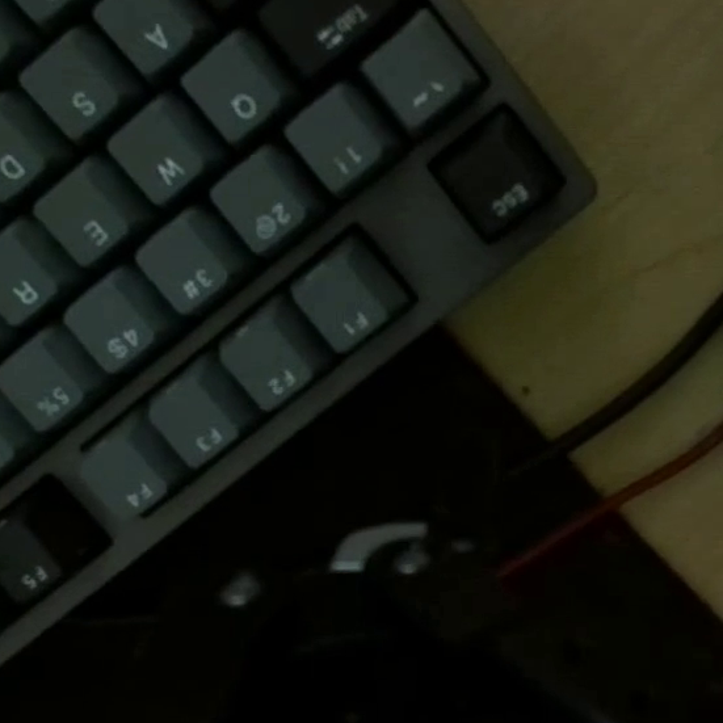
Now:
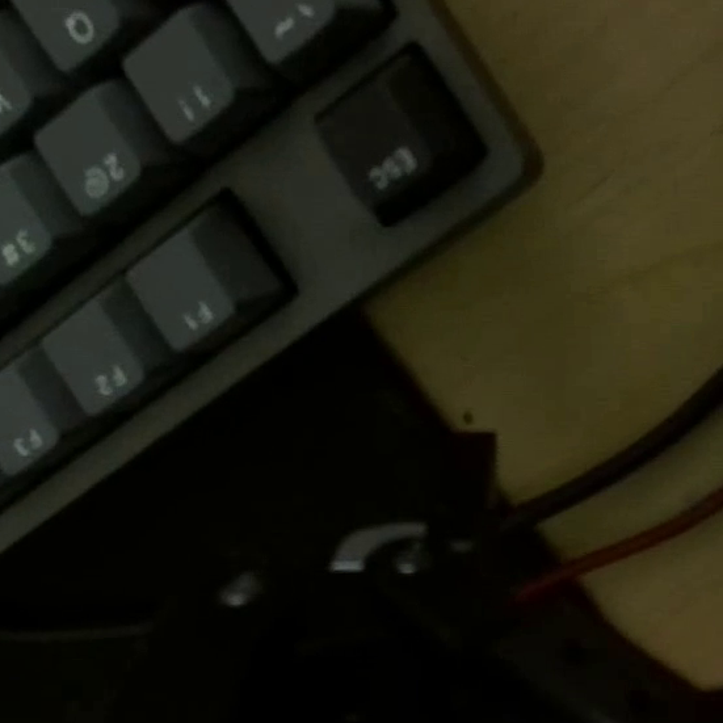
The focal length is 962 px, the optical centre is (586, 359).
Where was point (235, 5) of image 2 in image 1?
[378, 84]
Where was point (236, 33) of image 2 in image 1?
[376, 105]
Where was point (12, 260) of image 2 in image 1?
[192, 293]
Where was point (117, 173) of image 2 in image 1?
[283, 218]
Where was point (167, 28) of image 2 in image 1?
[318, 103]
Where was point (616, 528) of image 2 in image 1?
[648, 463]
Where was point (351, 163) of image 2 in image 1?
[469, 197]
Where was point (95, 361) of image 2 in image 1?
[267, 367]
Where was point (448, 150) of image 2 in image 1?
[543, 182]
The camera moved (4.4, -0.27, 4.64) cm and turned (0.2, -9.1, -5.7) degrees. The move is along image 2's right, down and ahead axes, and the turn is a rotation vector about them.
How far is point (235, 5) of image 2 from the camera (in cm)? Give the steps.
Same point in image 1: (378, 84)
Lens distortion: small
With the camera's turn undone = (378, 84) rotated by (-0.2, 9.1, 5.7) degrees = (561, 81)
Parallax in x = 561 - 235 = 326 px
Pixels from centre = 561 - 586 = -25 px
Depth = (focal length * move right - pixels from centre * move ahead) / parallax = (962 * 4.4 - (-25) * 4.64) / 326 = (4232.8 - (-116)) / 326 = 4348.8 / 326 = 13.3 cm
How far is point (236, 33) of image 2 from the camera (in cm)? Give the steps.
Same point in image 1: (376, 105)
Lens distortion: small
With the camera's turn undone = (376, 105) rotated by (-0.2, 9.1, 5.7) degrees = (557, 102)
Parallax in x = 557 - 236 = 321 px
Pixels from centre = 557 - 586 = -29 px
Depth = (focal length * move right - pixels from centre * move ahead) / parallax = (962 * 4.4 - (-29) * 4.64) / 321 = (4232.8 - (-134.56)) / 321 = 4367.36 / 321 = 13.6 cm
